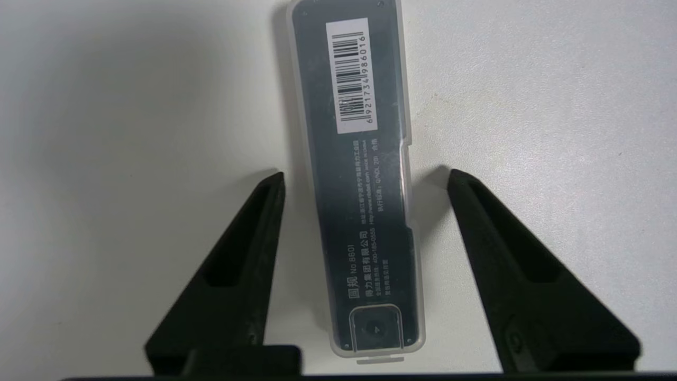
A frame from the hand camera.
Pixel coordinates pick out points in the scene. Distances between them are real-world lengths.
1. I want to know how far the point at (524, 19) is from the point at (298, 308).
13.7 cm
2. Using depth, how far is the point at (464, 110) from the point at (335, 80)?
4.8 cm
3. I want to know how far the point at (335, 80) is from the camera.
10.7 cm
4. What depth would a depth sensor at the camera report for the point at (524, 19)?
11.3 cm
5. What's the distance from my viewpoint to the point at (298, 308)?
14.6 cm
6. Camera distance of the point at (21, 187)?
13.8 cm
